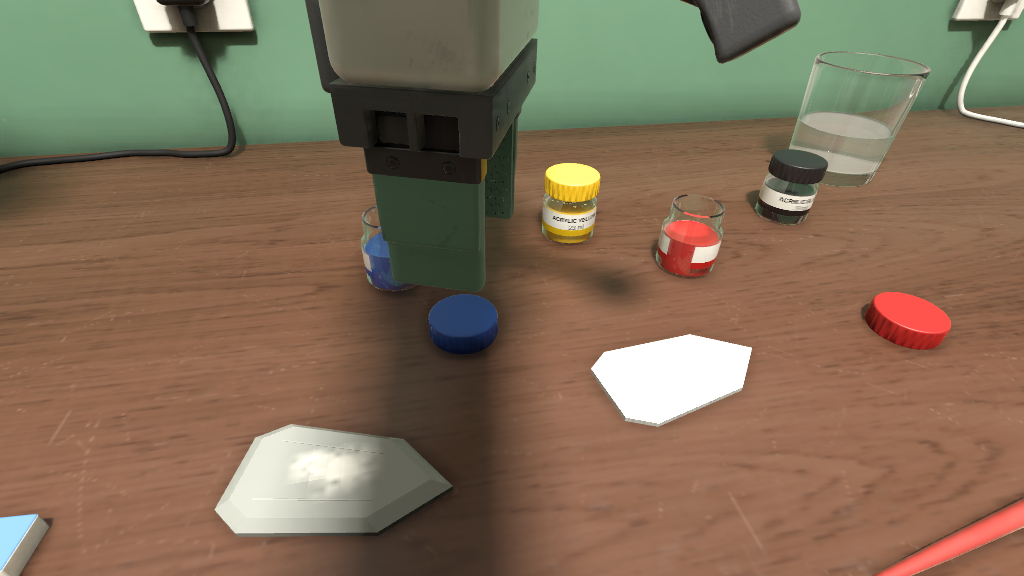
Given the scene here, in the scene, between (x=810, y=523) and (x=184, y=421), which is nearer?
(x=810, y=523)

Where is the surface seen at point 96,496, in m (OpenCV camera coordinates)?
(-0.158, 0.079, 0.191)

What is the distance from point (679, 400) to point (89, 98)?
53.8 centimetres

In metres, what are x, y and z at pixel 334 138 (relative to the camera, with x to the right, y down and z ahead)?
(-0.176, -0.149, 0.500)

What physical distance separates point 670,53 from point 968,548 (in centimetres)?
47.5

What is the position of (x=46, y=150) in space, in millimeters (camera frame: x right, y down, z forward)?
(-422, -125, 456)

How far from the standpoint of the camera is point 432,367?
0.249 meters

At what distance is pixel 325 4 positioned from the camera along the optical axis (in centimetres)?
14.3

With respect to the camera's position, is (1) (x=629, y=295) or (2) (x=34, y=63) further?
(2) (x=34, y=63)

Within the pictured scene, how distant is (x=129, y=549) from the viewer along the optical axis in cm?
17.6

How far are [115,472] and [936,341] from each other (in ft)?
1.270

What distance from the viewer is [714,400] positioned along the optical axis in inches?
9.19

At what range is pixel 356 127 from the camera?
163 mm

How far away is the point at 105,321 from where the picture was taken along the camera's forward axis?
0.894 ft

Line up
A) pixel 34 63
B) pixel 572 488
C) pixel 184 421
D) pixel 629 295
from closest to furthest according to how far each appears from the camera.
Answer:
pixel 572 488, pixel 184 421, pixel 629 295, pixel 34 63

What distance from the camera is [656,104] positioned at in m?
0.546

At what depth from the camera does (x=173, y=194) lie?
39.5 cm

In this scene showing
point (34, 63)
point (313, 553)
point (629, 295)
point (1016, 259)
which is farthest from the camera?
point (34, 63)

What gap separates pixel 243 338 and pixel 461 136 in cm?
17.9

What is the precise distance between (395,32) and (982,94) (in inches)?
31.41

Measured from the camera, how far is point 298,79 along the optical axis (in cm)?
46.3

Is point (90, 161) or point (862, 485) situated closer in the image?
point (862, 485)

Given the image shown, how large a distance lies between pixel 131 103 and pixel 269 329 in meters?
0.332
